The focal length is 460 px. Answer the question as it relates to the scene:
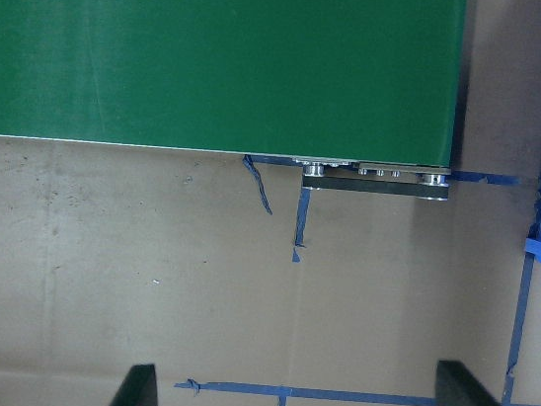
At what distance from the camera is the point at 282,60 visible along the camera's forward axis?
14.89 inches

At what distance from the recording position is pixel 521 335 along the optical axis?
0.48 m

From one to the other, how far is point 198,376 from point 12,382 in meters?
0.19

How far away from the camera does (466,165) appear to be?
464 mm

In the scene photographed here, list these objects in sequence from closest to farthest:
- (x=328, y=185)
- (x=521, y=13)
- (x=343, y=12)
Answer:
1. (x=343, y=12)
2. (x=328, y=185)
3. (x=521, y=13)

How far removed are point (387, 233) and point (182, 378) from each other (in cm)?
25.8

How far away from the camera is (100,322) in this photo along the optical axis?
0.46 metres

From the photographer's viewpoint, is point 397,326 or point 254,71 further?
point 397,326

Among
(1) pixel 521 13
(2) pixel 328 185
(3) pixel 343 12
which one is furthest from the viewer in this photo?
(1) pixel 521 13

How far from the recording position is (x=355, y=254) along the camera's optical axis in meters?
0.47

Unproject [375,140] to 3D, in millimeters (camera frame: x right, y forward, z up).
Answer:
(88, 386, 52)

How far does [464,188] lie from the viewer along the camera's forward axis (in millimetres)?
466

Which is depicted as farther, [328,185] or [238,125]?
[328,185]

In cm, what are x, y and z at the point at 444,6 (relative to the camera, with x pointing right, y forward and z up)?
(14.2, 37.9, 16.0)

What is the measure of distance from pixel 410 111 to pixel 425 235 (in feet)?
0.47

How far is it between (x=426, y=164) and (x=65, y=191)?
0.34 metres

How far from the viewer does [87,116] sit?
37.4cm

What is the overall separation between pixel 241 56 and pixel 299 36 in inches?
1.99

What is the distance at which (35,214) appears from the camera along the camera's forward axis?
0.45 m

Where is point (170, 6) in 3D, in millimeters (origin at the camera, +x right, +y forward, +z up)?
(-81, 371, 159)

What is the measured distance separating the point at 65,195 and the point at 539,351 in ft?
1.68

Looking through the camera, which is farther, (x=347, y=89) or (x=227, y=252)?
(x=227, y=252)

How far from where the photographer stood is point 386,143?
386 mm
